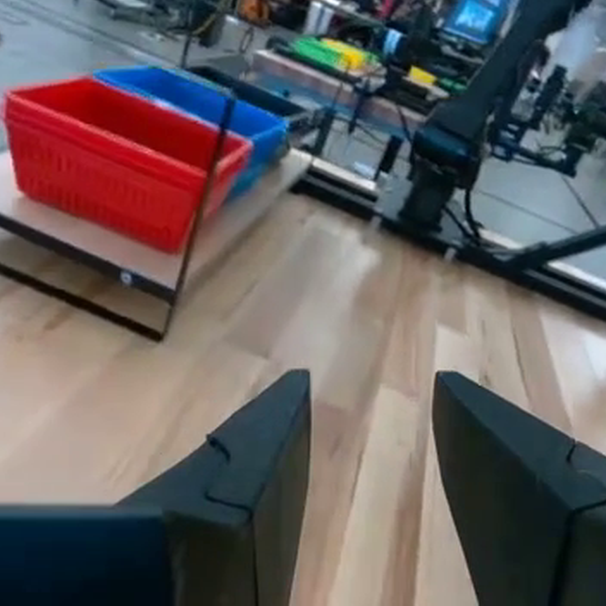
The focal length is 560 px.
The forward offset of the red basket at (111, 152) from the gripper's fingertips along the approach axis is 11.5 inches.
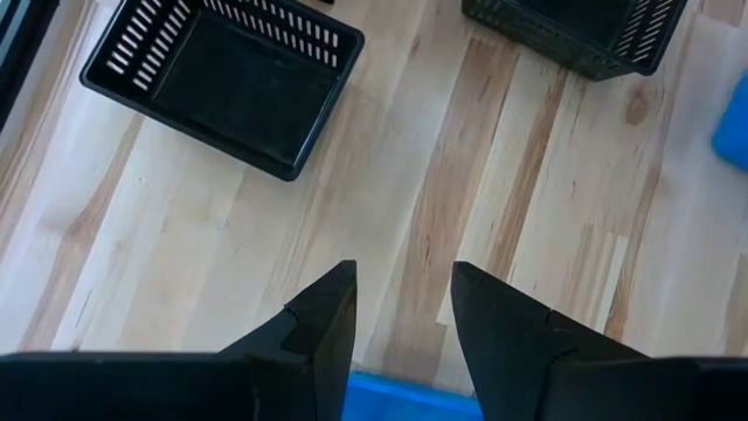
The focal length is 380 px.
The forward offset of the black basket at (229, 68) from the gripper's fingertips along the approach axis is 9.0 inches.
